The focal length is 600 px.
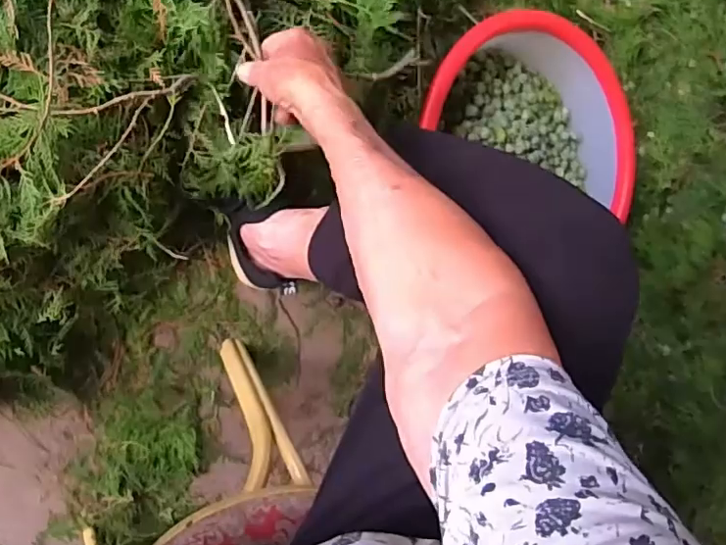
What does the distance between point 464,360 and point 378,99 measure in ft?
1.278

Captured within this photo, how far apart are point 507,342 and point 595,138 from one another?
0.641m

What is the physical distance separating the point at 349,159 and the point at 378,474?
0.213 m

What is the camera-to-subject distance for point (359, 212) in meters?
0.379

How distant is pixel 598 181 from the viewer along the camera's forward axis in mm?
849

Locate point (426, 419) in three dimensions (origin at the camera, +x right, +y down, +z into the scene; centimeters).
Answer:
(3.6, 7.3, 30.2)

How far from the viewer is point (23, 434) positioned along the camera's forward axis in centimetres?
63.2

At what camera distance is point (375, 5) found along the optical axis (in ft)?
1.750

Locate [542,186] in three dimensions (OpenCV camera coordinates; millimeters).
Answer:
(117, -50, 367)

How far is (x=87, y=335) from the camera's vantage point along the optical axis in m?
0.632

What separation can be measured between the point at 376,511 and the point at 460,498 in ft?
0.511

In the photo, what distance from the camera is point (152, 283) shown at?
649mm

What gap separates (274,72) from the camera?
432 mm

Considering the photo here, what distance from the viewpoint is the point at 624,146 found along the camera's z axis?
79.8cm

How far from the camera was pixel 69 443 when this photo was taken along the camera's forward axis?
2.168 feet

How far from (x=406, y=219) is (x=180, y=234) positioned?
363mm

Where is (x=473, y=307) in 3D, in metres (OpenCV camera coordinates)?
(0.060, 0.018, 0.317)

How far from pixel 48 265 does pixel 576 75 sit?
740mm
